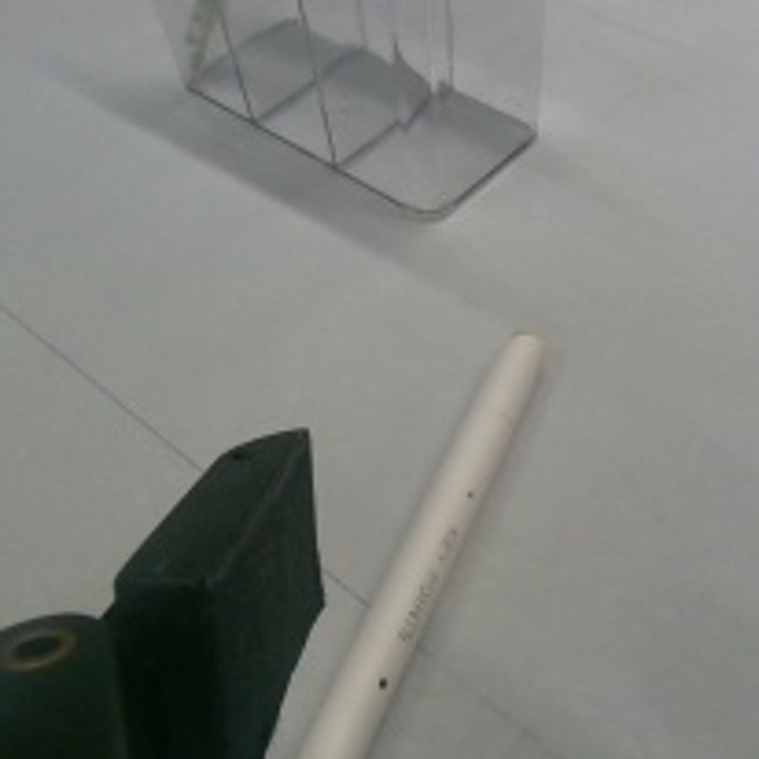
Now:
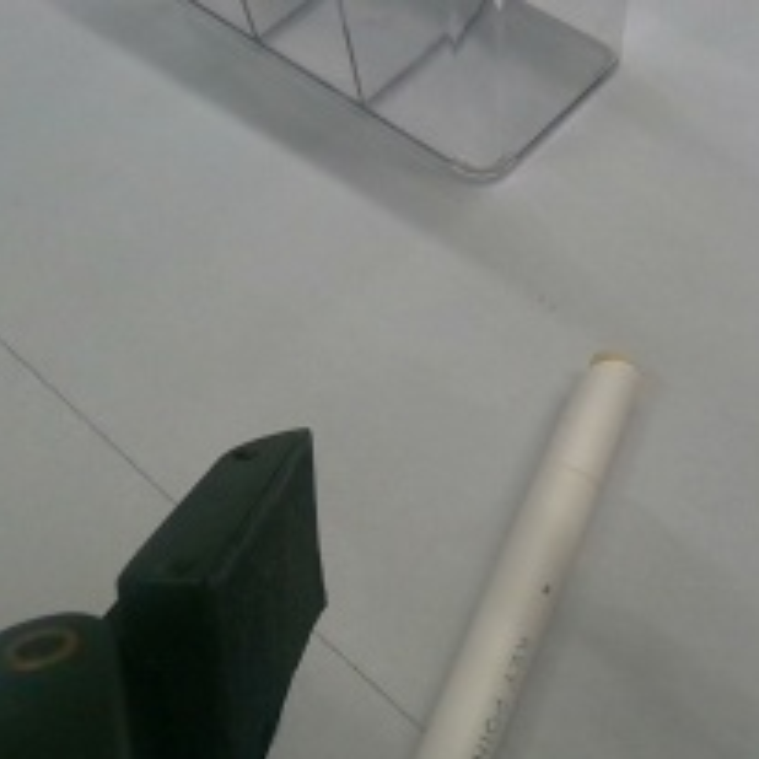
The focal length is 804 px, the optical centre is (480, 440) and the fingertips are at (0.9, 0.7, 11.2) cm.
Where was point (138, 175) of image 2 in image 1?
[155, 219]
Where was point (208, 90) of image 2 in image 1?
[213, 159]
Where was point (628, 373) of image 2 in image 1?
[537, 344]
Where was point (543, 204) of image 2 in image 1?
[476, 236]
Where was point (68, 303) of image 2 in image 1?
[96, 312]
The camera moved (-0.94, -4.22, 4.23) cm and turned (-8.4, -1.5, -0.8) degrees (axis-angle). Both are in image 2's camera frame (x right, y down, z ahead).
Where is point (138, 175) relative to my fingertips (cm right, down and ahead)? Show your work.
Same point in image 1: (155, 219)
Lens distortion: small
Corrected for the turn = (155, 219) rotated by (8.4, 1.5, 0.8) degrees = (167, 84)
Parallax in y = 84 - 175 = -91 px
Pixels from centre = 84 - 440 = -356 px
Depth = (focal length * move down - pixels from centre * move ahead) / parallax = (804 * (-4.22) - (-356) * 4.23) / (-91) = (-3392.88 - (-1505.88)) / (-91) = -1887 / (-91) = 20.7 cm
Right of the camera = (x - centre x) * depth / focal length = (138 - 480) * 20.7 / 804 = -8.8 cm
Down from the camera = (y - centre y) * depth / focal length = (175 - 440) * 20.7 / 804 = -6.8 cm
Offset = (right, down, depth) - fingertips = (-8.8, -6.8, 20.7) - (0.9, 0.7, 11.2) = (-9.7, -7.5, 9.5) cm
Between the fingers? no
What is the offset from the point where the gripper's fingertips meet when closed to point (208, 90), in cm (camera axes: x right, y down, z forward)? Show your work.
Same point in image 1: (213, 159)
Lens distortion: small
Corrected for the turn = (213, 159) rotated by (8.4, 1.5, 0.8) degrees = (225, 18)
Parallax in y = 18 - 90 = -72 px
Pixels from centre = 18 - 440 = -422 px
Depth = (focal length * move down - pixels from centre * move ahead) / parallax = (804 * (-4.22) - (-422) * 4.23) / (-72) = (-3392.88 - (-1785.06)) / (-72) = -1607.82 / (-72) = 22.3 cm
Right of the camera: about -7.6 cm
Down from the camera: about -9.8 cm
Offset = (right, down, depth) - fingertips = (-7.6, -9.8, 22.3) - (0.9, 0.7, 11.2) = (-8.5, -10.5, 11.1) cm
Between the fingers? no
